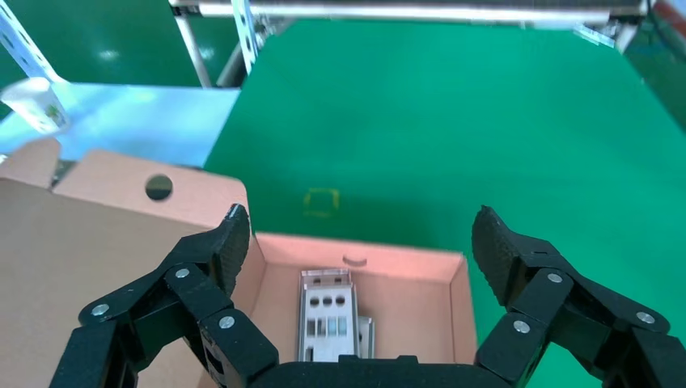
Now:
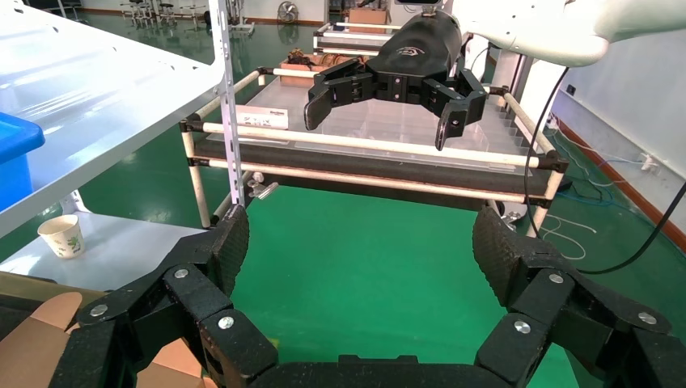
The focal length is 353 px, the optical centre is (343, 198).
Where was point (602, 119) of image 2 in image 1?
out of view
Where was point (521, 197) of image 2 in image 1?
[605, 16]
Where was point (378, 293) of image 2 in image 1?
[458, 128]
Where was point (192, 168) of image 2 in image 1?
[179, 21]
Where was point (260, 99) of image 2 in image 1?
out of view
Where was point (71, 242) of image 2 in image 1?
[49, 111]
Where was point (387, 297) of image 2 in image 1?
[470, 130]
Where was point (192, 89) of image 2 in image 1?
out of view
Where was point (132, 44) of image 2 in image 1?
out of view
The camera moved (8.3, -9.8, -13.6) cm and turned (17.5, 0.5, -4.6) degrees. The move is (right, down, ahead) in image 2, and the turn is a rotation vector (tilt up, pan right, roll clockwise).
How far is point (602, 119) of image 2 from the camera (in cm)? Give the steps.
Same point in image 1: out of view, so can't triangulate
Depth: about 242.6 cm
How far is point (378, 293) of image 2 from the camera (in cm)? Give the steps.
Same point in image 1: (458, 128)
Lens distortion: small
Corrected for the turn = (458, 128) rotated by (-17.5, -0.5, 4.6) degrees = (454, 246)
Disparity in x = 454 - 378 = 76 px
Pixels from centre = 454 - 343 = 111 px
Depth = (focal length * move right - pixels from centre * move ahead) / disparity = (353 * 8.3 - 111 * (-13.6)) / 76 = (2929.9 - (-1509.6)) / 76 = 4439.5 / 76 = 58.4 cm
